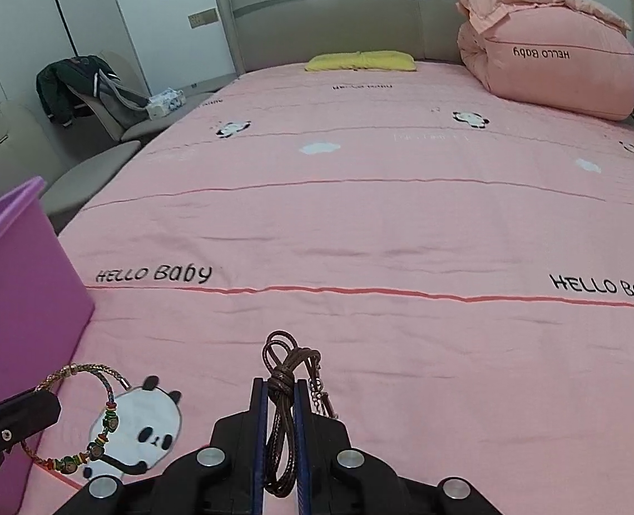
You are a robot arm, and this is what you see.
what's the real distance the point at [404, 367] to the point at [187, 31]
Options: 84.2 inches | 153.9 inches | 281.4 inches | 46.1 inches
84.2 inches
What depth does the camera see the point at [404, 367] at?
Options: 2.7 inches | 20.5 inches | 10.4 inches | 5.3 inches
10.4 inches
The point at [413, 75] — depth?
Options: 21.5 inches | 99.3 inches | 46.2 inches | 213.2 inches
46.2 inches
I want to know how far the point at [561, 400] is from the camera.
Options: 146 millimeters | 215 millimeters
215 millimeters
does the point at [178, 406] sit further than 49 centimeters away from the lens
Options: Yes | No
No
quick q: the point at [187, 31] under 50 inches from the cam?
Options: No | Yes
No
